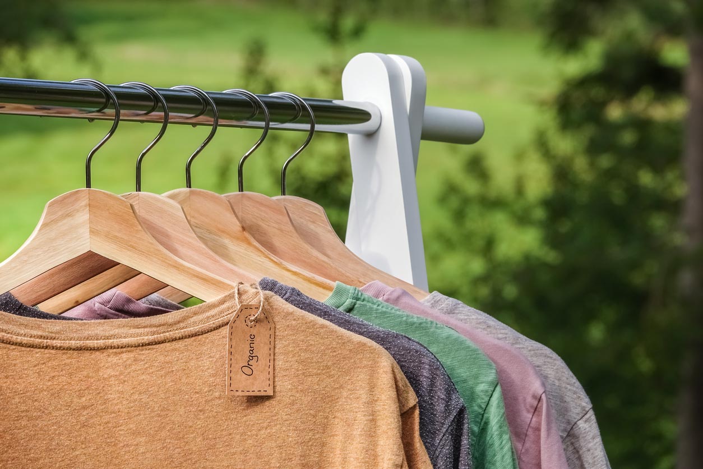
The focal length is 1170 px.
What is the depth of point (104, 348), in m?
0.828
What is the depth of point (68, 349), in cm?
82.3
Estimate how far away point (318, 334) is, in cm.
83.3
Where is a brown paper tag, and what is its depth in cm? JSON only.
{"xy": [250, 353], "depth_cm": 82.9}
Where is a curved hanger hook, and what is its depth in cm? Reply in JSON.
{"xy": [115, 122], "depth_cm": 91.8}
